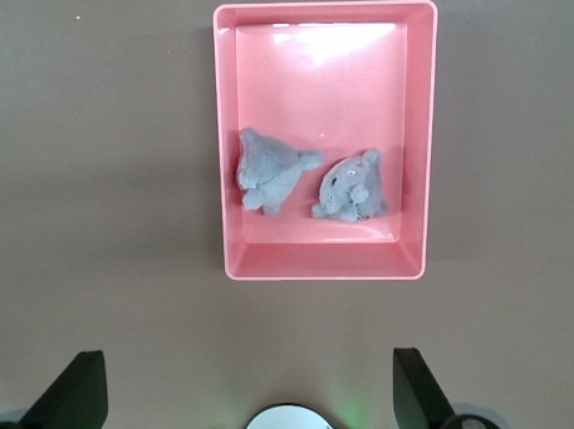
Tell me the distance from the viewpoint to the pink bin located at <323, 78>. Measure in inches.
25.0 in or so.
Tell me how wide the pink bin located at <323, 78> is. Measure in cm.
That'd be about 24.8 cm.
